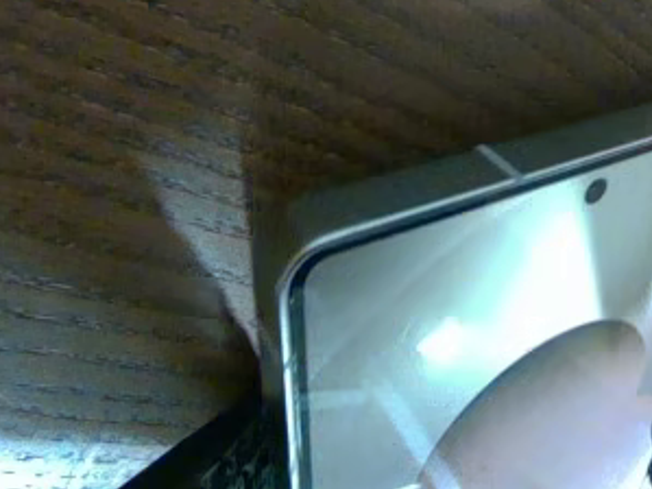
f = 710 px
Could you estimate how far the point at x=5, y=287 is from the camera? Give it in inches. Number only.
3.0
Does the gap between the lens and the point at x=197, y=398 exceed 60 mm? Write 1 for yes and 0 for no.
1
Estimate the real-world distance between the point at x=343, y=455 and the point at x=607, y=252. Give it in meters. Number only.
0.043
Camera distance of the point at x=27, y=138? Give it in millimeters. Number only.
68
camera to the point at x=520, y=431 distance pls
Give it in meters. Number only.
0.107
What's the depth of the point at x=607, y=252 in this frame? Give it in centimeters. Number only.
9.0
